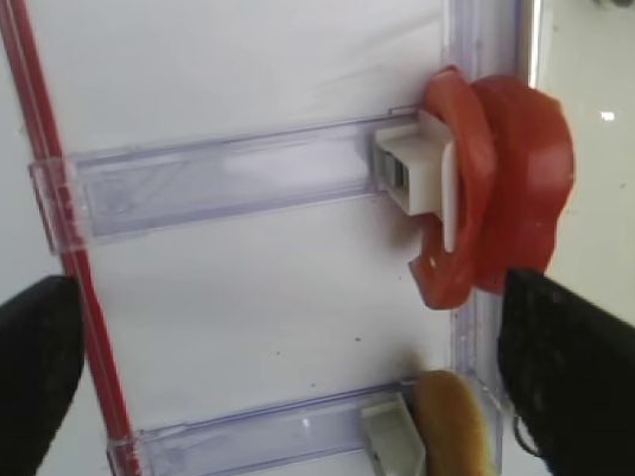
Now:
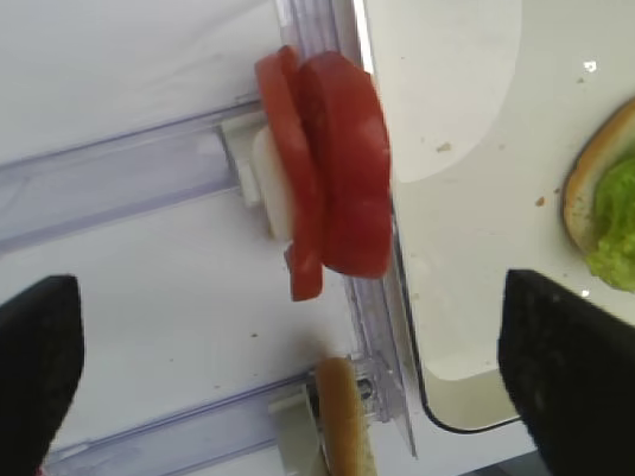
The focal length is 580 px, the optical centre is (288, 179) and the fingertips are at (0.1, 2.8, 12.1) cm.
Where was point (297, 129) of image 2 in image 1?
[487, 145]
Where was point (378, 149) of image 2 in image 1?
[562, 173]
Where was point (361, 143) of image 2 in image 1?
[544, 165]
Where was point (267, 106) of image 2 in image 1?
[455, 119]
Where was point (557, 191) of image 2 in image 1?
out of view
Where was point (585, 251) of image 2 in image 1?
out of view
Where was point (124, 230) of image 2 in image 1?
[259, 224]
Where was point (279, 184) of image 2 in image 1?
[454, 195]
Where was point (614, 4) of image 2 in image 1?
out of view
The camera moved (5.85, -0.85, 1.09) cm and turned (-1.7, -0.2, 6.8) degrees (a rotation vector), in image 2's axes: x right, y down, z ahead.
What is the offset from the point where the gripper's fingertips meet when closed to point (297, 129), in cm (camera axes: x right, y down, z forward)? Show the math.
Match in image 1: (487, 145)
Lens distortion: small
Corrected for the turn = (487, 145) rotated by (1.7, 0.2, -6.8) degrees = (483, 104)
Disparity in x = 483 − 297 = 186 px
Pixels from centre = 483 − 288 = 195 px
Depth = (focal length × move right − pixels from centre × move ahead) / disparity = (580 × 5.85 − 195 × 1.09) / 186 = (3393 − 212.55) / 186 = 3180.45 / 186 = 17.1 cm
Right of the camera = (x − centre x) × depth / focal length = (297 − 288) × 17.1 / 580 = 0.3 cm
Down from the camera = (y − centre y) × depth / focal length = (129 − 179) × 17.1 / 580 = -1.5 cm
From the fingertips = (right, down, depth) − fingertips = (0.3, -1.5, 17.1) − (0.1, 2.8, 12.1) = (0.2, -4.3, 5.0) cm
If I closed now, would that point be between the fingertips? no
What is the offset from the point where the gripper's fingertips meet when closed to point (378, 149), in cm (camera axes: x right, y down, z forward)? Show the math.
Match in image 1: (562, 173)
Lens distortion: small
Corrected for the turn = (562, 173) rotated by (1.7, 0.2, -6.8) degrees = (561, 123)
Disparity in x = 561 − 378 = 183 px
Pixels from centre = 561 − 288 = 273 px
Depth = (focal length × move right − pixels from centre × move ahead) / disparity = (580 × 5.85 − 273 × 1.09) / 183 = (3393 − 297.57) / 183 = 3095.43 / 183 = 16.9 cm
Right of the camera = (x − centre x) × depth / focal length = (378 − 288) × 16.9 / 580 = 2.6 cm
Down from the camera = (y − centre y) × depth / focal length = (149 − 179) × 16.9 / 580 = -0.9 cm
From the fingertips = (right, down, depth) − fingertips = (2.6, -0.9, 16.9) − (0.1, 2.8, 12.1) = (2.5, -3.7, 4.8) cm
If I closed now, would that point be between the fingertips? no
